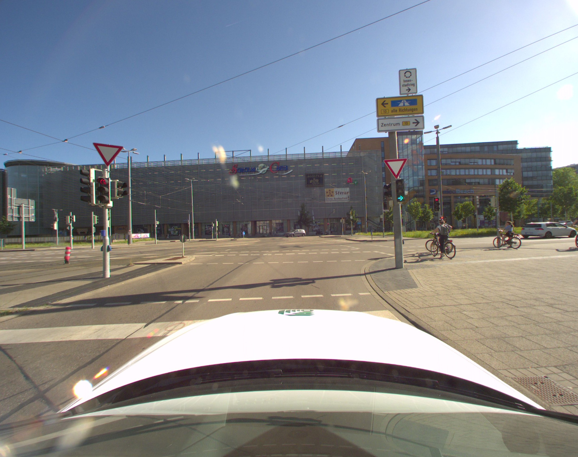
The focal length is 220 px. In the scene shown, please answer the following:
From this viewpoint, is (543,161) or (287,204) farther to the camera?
(543,161)

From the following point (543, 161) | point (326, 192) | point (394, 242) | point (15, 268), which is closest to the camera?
point (15, 268)

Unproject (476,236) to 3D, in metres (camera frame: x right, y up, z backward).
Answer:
(19.89, -0.99, -23.40)

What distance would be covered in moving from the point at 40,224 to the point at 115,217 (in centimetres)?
2415

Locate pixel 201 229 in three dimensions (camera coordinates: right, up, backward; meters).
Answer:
(-27.58, -0.83, -64.75)

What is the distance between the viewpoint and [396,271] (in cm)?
721

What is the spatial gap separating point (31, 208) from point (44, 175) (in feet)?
226

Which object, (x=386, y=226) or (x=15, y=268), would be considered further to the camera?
(x=386, y=226)

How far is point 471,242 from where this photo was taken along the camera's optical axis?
17120 millimetres

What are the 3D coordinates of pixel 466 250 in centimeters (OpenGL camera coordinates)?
(971, -129, -1208)

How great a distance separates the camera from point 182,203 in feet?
212

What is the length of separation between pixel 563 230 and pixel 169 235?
3037 inches

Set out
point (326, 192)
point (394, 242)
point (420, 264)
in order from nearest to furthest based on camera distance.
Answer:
point (420, 264)
point (394, 242)
point (326, 192)

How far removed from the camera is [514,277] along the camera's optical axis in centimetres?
563

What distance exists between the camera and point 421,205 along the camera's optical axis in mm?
42758

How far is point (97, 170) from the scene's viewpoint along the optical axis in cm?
697

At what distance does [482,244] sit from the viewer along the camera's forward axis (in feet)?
51.5

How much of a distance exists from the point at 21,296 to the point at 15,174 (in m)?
102

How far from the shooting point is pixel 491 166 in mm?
67729

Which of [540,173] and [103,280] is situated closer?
[103,280]

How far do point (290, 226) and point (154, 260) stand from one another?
53.4 meters

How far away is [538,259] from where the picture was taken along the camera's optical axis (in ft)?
26.0

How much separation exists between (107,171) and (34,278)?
4223 millimetres
